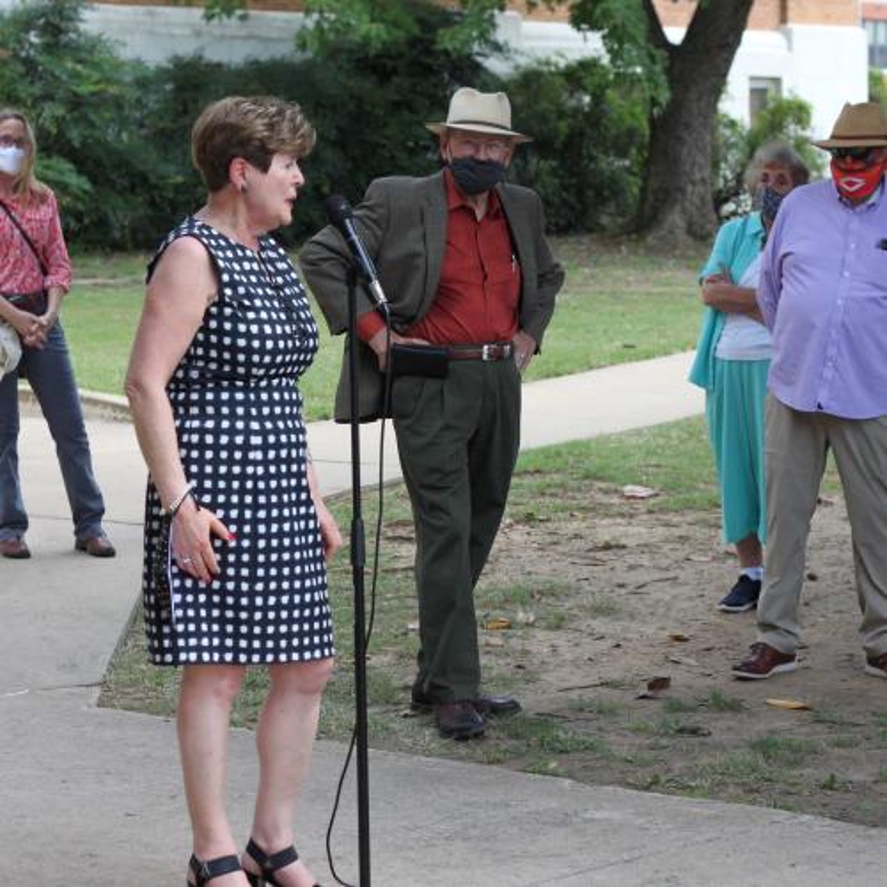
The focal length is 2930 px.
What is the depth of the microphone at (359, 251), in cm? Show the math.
Opposite edges: (334, 195), (382, 316)
Actual size across the line of sight: about 30.4 cm
Size in pixels = sqrt((382 - 334)^2 + (316 - 195)^2) = 130 px
Depth = focal length * actual size / size in pixels = 2930 * 30.4 / 130 = 685.2 cm
